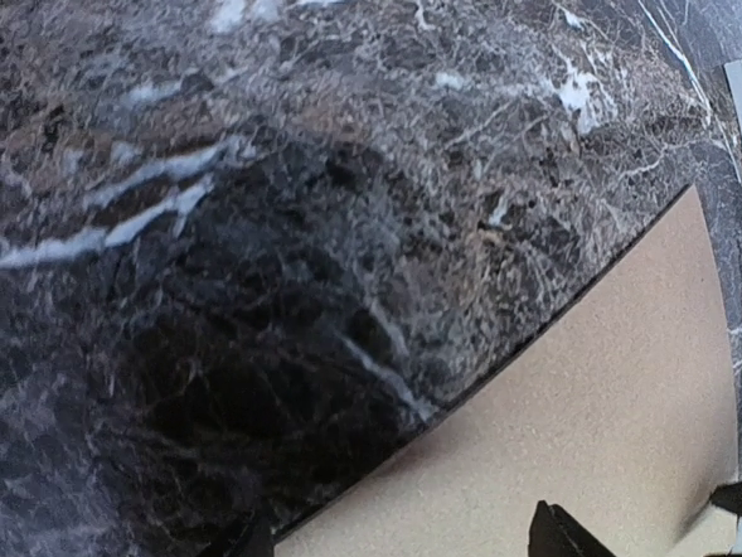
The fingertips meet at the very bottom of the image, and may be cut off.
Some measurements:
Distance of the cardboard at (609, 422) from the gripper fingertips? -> The gap is 9.5cm.
